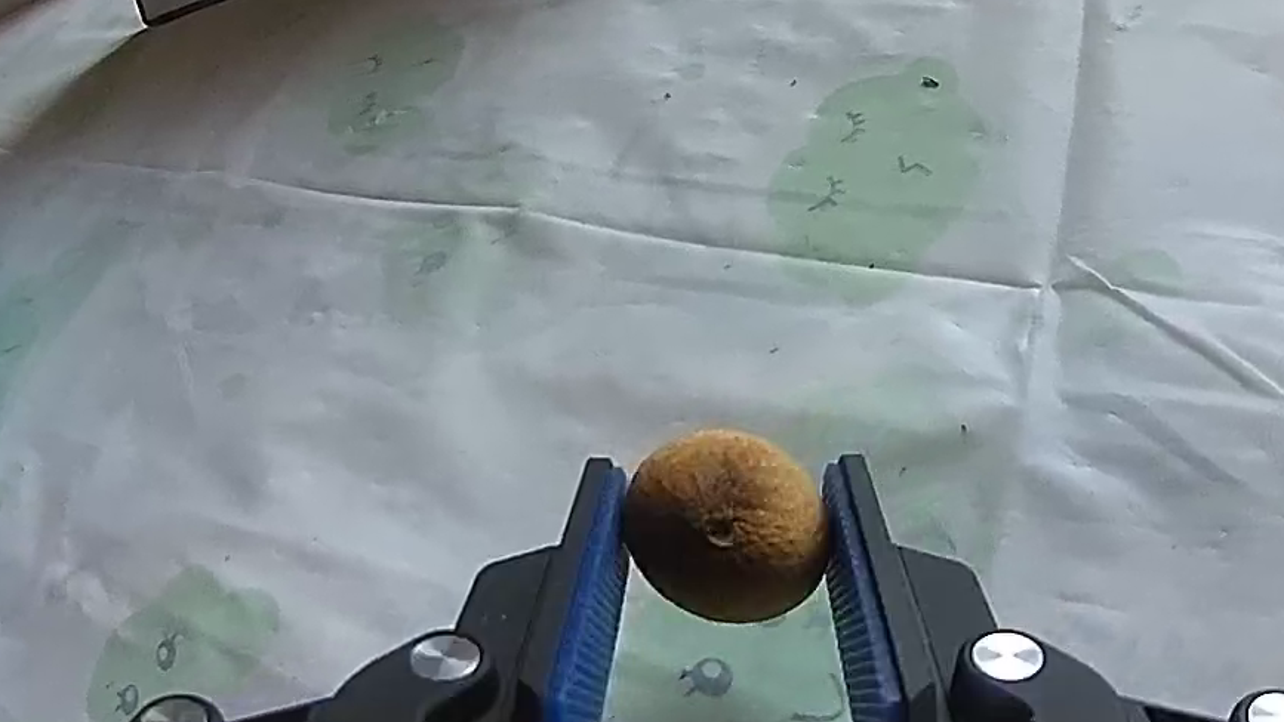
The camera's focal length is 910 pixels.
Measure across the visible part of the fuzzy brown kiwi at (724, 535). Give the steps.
Physical span ≈ 2.5 cm
Edges: (724, 429), (724, 623)
Apparent span = 623 - 429 = 194 px
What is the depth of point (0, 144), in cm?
32.9
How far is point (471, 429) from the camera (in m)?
0.17
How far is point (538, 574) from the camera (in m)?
0.10
